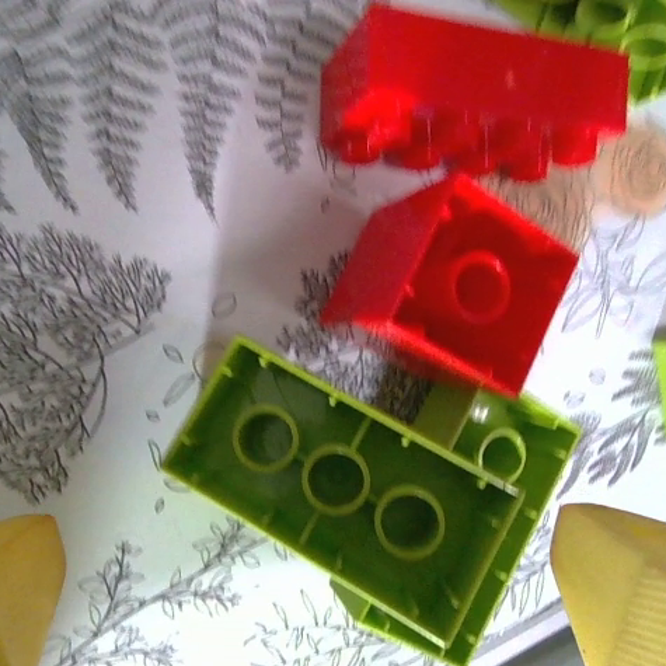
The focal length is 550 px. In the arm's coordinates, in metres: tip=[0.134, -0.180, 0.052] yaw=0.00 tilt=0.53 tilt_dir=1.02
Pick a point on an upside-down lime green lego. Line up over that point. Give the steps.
Upside-down lime green lego: at (369, 498)
Where the gripper would land: (282, 509)
Offset right in the image ~ 0.017 m
Offset up in the image ~ 0.002 m
Image right, in the arm's axes = (cos(yaw), sin(yaw)) = (cos(0.00), sin(0.00)) = (1.000, 0.000)
Image up, in the arm's axes = (-sin(yaw), cos(yaw)) = (0.000, 1.000)
Move = offset right * image right + offset up * image up = 0.017 * (1.000, 0.000) + 0.002 * (0.000, 1.000) = (0.017, 0.002) m
Goal = tip + move = (0.134, -0.180) + (0.017, 0.002) = (0.151, -0.178) m
Length of the move = sqrt(0.017**2 + 0.002**2) = 0.017 m
Lined up already (within 0.02 m)? 0.017 < 0.02, so yes
